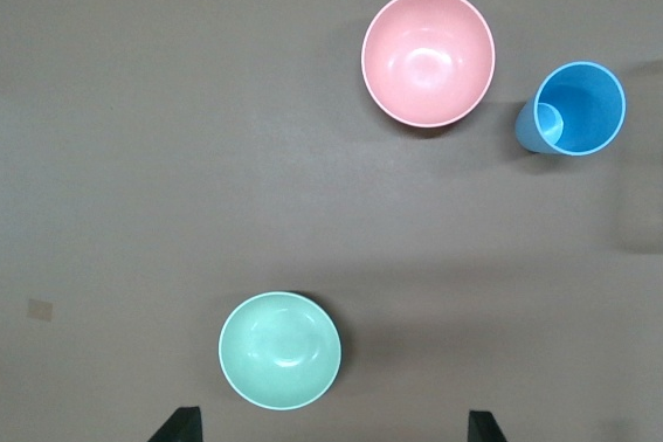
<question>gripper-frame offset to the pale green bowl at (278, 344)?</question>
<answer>left 3.7 inches, down 3.6 inches and forward 14.9 inches</answer>
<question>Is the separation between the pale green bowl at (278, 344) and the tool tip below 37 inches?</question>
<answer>yes</answer>
